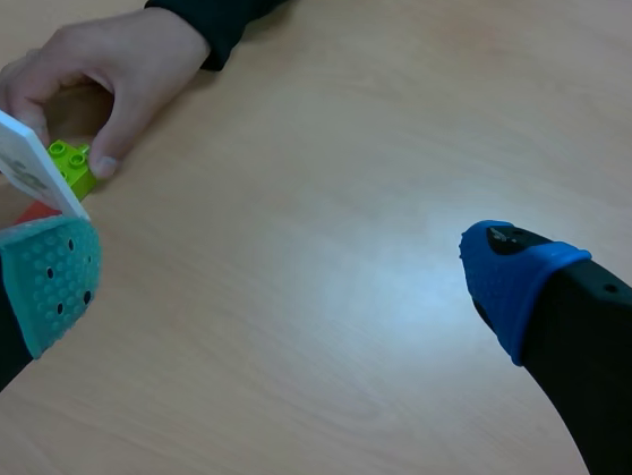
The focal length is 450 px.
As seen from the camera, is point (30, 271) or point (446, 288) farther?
point (446, 288)

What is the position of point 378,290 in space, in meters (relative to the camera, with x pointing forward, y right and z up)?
(0.306, 0.043, -0.037)

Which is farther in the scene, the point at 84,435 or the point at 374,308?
the point at 374,308

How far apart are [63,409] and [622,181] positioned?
17.64 inches

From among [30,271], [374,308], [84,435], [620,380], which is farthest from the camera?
[374,308]

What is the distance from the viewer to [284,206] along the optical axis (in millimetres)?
323

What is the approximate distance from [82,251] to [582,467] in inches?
12.41

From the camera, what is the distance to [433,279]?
0.314m

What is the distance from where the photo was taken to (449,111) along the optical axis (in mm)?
378

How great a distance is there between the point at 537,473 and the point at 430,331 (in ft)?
0.345

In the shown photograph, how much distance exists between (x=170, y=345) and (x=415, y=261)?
0.174 metres

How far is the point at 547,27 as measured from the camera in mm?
438

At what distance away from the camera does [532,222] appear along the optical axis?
0.344 m

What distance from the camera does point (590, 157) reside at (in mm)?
377

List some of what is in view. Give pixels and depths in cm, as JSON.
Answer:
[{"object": "card", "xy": [16, 155], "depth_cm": 23.6}]

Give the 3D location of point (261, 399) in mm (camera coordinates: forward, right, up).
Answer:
(270, -33, -98)

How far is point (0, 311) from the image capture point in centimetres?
8.2

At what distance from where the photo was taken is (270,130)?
34.7cm
